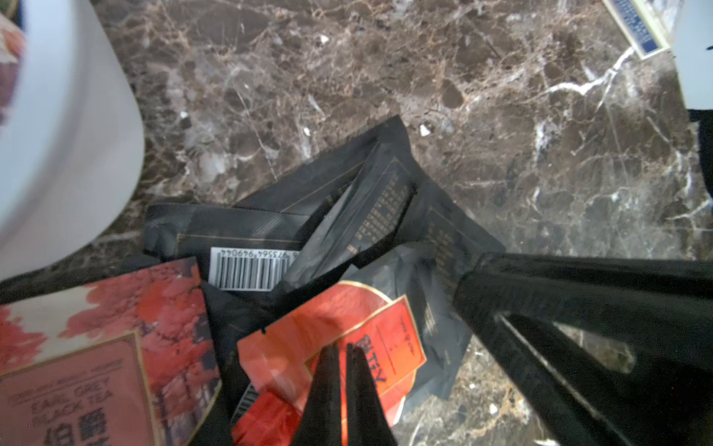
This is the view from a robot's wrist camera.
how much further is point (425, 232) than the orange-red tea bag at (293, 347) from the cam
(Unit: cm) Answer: 3.7
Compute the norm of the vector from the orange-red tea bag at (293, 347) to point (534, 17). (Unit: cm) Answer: 25.0
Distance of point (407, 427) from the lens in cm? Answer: 12.9
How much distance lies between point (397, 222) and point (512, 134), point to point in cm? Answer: 10.7
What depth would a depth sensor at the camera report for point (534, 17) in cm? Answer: 17.8
